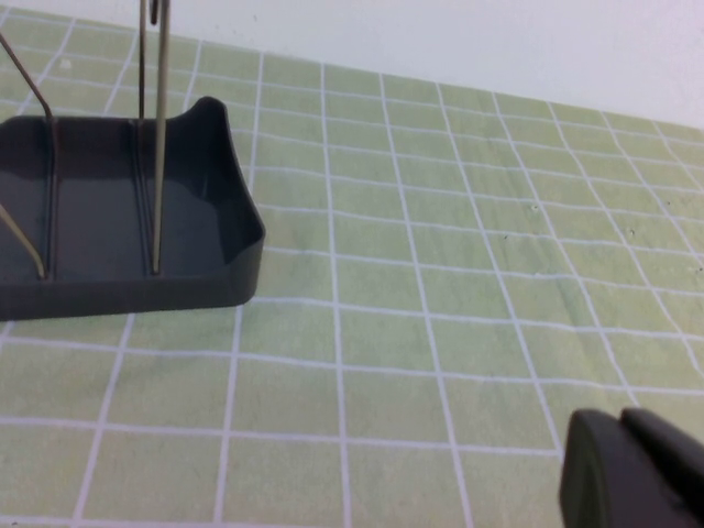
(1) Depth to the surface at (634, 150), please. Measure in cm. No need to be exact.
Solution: 55 cm
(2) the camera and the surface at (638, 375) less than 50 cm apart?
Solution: yep
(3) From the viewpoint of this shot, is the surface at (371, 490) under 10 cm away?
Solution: nope
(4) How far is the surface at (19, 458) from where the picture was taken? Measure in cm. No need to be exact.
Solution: 25 cm
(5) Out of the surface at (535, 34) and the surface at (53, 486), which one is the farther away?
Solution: the surface at (535, 34)
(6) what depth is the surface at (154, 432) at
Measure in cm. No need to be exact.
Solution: 27 cm
